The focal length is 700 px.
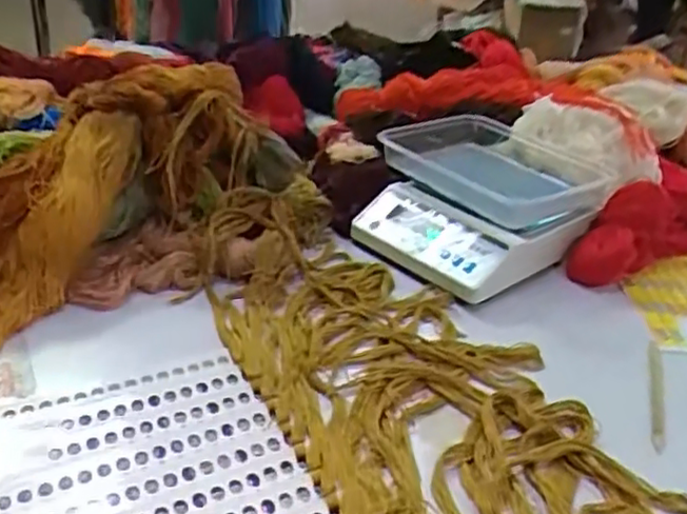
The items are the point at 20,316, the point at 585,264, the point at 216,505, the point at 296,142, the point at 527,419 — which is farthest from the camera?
the point at 296,142

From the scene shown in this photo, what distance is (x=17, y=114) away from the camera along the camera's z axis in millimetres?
894

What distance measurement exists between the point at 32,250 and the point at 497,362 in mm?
455

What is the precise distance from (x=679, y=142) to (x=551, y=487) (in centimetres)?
74.4

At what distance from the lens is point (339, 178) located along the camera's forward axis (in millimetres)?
860

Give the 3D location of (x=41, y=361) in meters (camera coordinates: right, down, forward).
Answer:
(-0.261, 0.091, 0.603)

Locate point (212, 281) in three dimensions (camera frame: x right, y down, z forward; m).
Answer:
(-0.133, 0.025, 0.710)

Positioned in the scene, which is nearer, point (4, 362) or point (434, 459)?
point (434, 459)

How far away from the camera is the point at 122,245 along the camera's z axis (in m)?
0.73

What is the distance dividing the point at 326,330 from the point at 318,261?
0.473 ft

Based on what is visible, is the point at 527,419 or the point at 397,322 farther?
the point at 397,322

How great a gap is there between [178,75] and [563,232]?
1.528 ft

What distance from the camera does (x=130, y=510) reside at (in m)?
0.48

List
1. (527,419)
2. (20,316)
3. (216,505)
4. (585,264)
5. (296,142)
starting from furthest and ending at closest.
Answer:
1. (296,142)
2. (585,264)
3. (20,316)
4. (527,419)
5. (216,505)

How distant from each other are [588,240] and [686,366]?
0.615 ft

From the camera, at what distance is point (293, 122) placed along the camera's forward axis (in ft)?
3.25

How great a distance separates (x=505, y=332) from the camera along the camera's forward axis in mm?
692

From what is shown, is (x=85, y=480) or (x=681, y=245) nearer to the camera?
(x=85, y=480)

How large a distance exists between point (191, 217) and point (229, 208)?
0.05 m

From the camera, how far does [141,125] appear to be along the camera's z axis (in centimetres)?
75.7

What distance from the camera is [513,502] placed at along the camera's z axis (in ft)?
1.65

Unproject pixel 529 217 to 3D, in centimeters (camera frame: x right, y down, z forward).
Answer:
(19.4, -4.1, 73.0)

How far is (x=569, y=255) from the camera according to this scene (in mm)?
792
